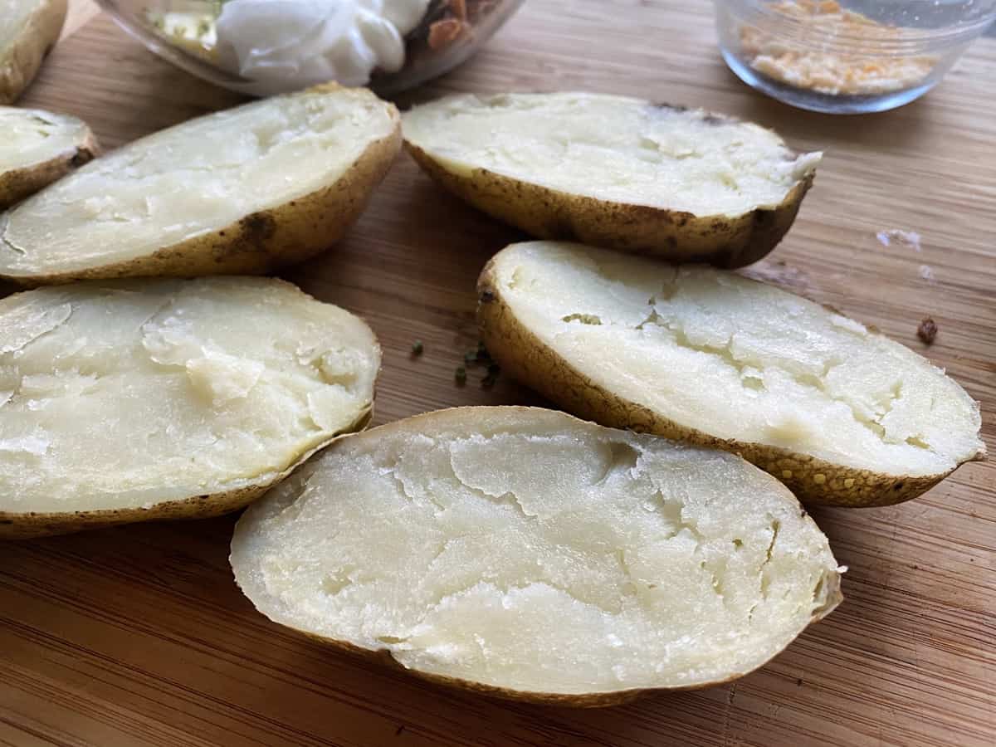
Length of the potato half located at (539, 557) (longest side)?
4.4 inches
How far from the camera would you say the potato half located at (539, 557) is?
9.6 inches
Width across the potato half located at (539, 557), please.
2.1 inches
